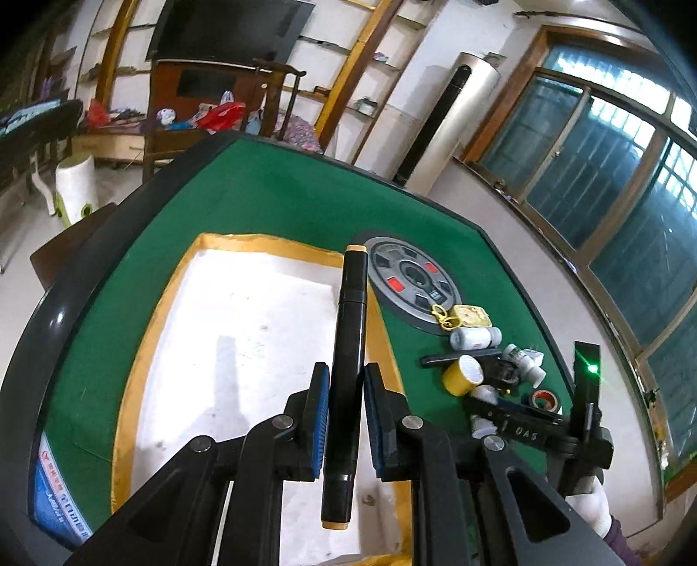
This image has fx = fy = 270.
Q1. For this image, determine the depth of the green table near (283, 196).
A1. About 0.435 metres.

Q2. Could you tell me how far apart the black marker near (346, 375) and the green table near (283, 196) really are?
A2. Approximately 0.401 metres.

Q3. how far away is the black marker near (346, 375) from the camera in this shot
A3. 0.114 metres from the camera.

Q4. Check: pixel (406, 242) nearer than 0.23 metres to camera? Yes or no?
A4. No

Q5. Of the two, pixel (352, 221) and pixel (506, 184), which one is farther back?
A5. Pixel (506, 184) is further.

